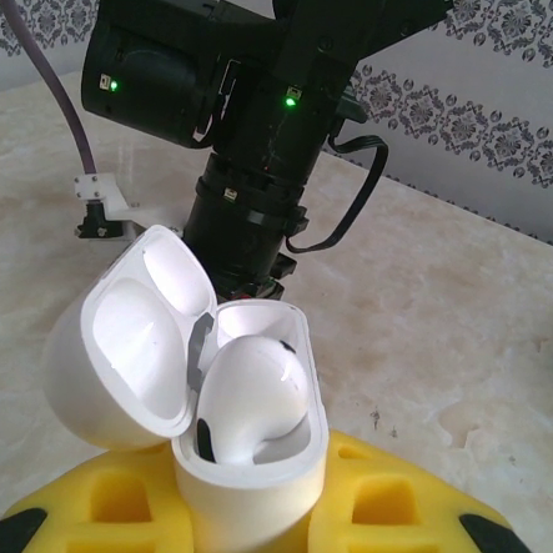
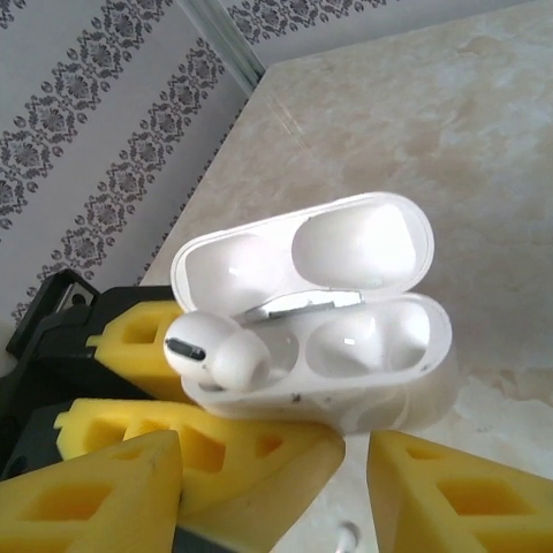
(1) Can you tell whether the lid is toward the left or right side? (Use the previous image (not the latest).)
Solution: Left
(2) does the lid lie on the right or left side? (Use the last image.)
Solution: Right
